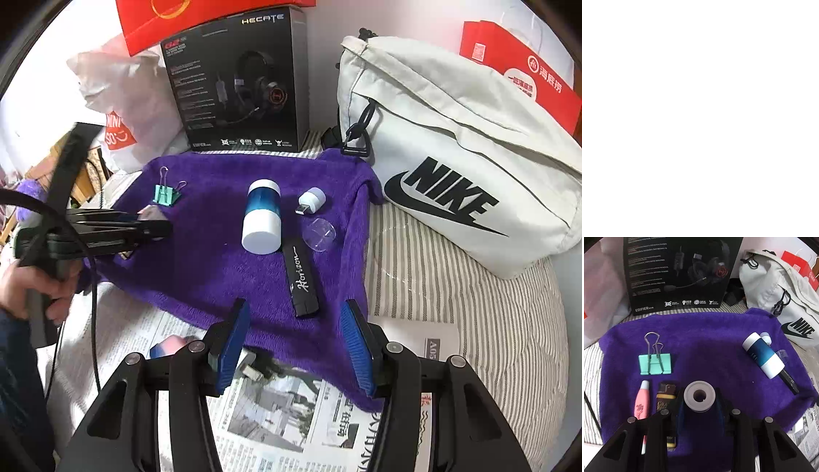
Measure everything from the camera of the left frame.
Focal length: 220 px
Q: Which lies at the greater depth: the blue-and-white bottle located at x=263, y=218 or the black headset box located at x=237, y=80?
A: black headset box
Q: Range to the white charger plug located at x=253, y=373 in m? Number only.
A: 0.138
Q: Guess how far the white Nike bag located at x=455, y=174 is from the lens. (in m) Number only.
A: 0.156
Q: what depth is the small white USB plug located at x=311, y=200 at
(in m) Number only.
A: 0.228
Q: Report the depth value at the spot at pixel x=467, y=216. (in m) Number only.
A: 0.168
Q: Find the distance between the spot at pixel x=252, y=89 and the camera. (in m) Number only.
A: 0.253
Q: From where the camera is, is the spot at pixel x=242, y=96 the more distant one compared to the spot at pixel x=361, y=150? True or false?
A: True.
